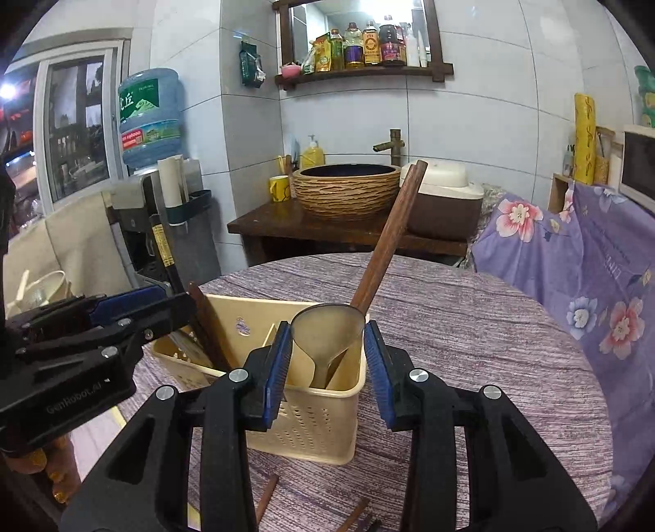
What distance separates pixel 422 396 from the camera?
0.224 feet

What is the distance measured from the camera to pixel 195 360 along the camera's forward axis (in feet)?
0.54

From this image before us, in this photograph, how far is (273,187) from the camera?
103.0 centimetres

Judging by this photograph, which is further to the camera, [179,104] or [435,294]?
[179,104]

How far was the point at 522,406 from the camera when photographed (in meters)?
0.19

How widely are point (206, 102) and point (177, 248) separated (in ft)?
1.84

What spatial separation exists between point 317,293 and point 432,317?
19.9 cm

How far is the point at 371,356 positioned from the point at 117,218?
1152 millimetres

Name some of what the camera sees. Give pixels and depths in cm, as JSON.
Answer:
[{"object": "brown chopsticks", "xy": [389, 237], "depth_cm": 14.9}, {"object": "purple woven cloth", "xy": [471, 327], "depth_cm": 32.6}, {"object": "metal spoon", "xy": [328, 332], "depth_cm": 12.6}]

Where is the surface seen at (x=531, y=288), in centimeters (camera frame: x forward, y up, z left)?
(49.8, -6.3, -53.0)

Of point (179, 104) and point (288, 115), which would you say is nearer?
point (179, 104)

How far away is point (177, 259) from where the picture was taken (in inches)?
32.86

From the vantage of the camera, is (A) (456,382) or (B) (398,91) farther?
(B) (398,91)

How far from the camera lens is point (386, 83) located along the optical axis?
0.83 m

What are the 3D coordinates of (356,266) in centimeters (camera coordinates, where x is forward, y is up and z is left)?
(51.5, -0.4, -5.8)

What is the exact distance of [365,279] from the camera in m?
0.15

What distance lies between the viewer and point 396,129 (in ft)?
3.00

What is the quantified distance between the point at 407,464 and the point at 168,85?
116.1 cm
